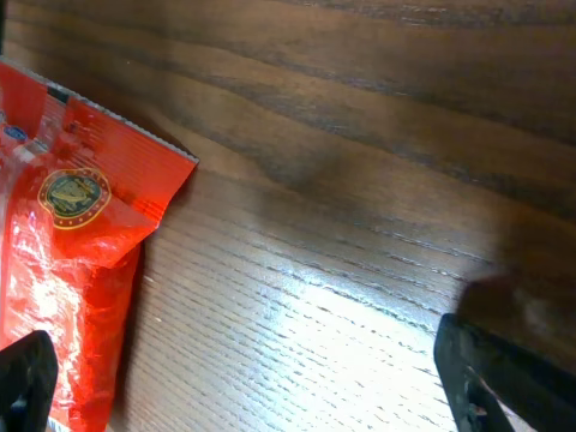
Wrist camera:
Move the end effector until it points at the packet at <79, 179> — how far in each direction, sideways and vertical in cm? 6 cm to the left, then 2 cm up
Along the approach direction, how far must the gripper still advance to reach the packet at <79, 179> in cm? 7 cm
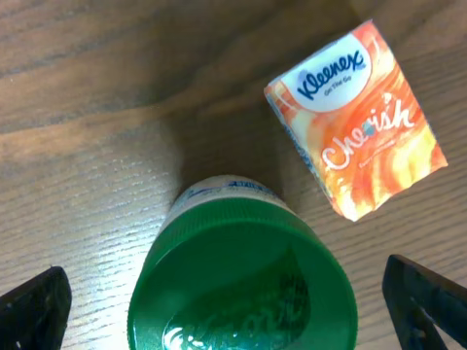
Move the end effector until it points at the packet at <341, 100> — how far in each direction, sideways and vertical in cm? 5 cm to the right, then 4 cm up
Along the approach direction, how far must the gripper still advance to reach the packet at <341, 100> in cm? 6 cm
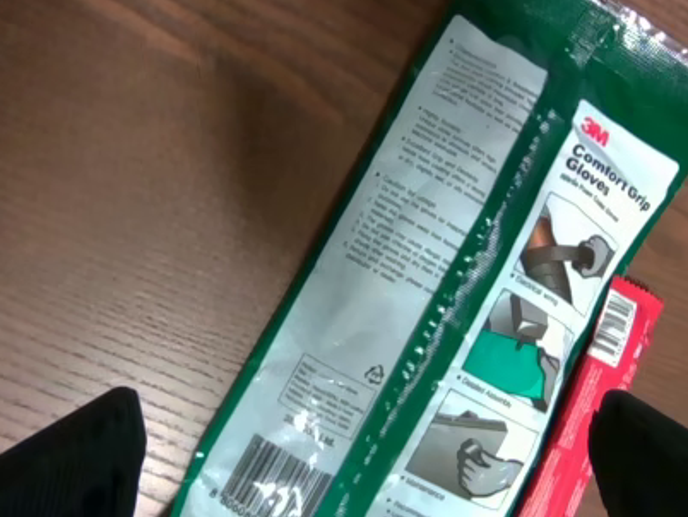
Move the end effector until it points at the green glove package at <555, 112> — how far in each direction, sideways and vertical in cm? 8 cm to the right, then 1 cm up
Along the approach direction, how far must the gripper still advance to reach the green glove package at <555, 112> in cm? 17 cm
